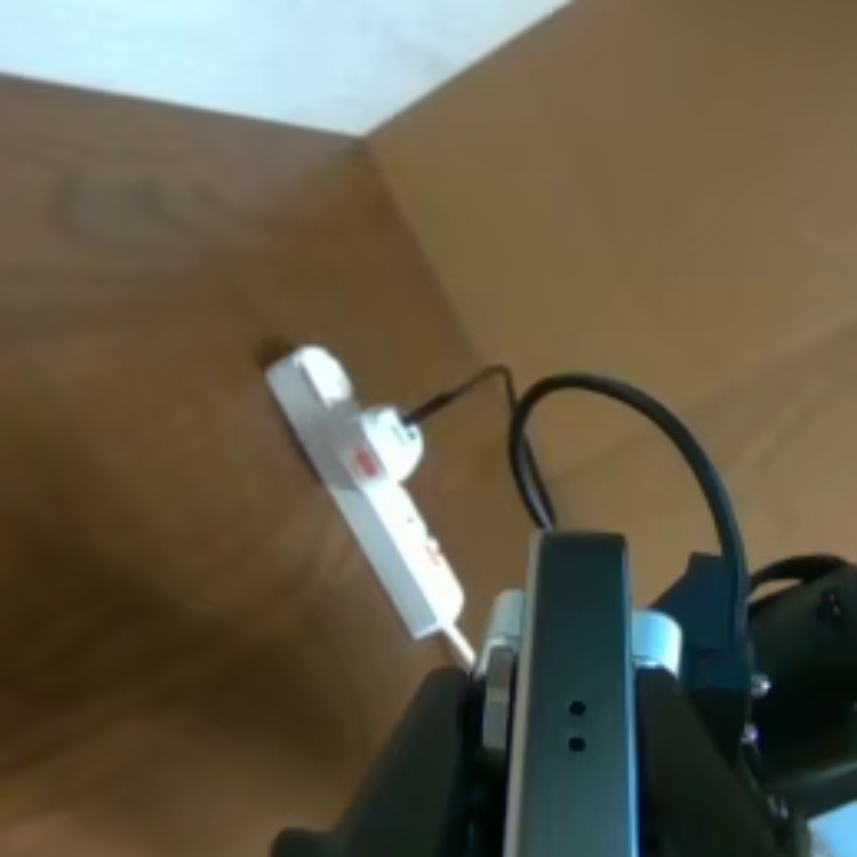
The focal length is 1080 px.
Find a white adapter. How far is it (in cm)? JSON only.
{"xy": [365, 445], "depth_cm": 68.4}
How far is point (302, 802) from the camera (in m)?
0.535
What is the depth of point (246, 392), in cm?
68.6
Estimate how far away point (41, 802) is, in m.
0.400
